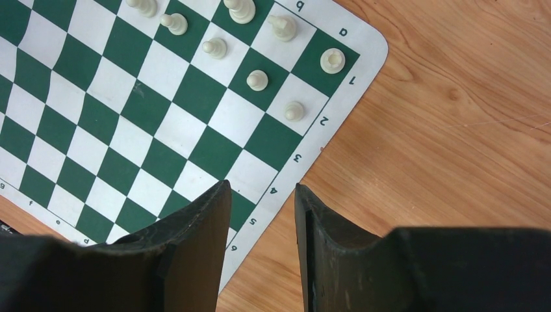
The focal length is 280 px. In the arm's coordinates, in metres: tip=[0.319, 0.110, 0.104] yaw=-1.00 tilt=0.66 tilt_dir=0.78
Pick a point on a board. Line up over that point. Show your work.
Board: at (136, 120)
Where the gripper would land: (283, 151)
Offset right in the image ≈ -0.133 m
Offset up in the image ≈ 0.025 m
Image right, in the arm's axes = (cos(yaw), sin(yaw)) = (cos(-1.00), sin(-1.00)) = (0.540, -0.841)
Image up, in the arm's axes = (-sin(yaw), cos(yaw)) = (0.841, 0.540)
Move = offset right * image right + offset up * image up = -0.133 * (0.540, -0.841) + 0.025 * (0.841, 0.540) = (-0.051, 0.125) m
Target = tip + move = (0.319, 0.110) + (-0.051, 0.125) = (0.268, 0.235) m
Length of the move = sqrt((-0.051)^2 + 0.125^2) = 0.135 m
Lined up before moving (within 0.02 m)? 0.135 >= 0.02, so no
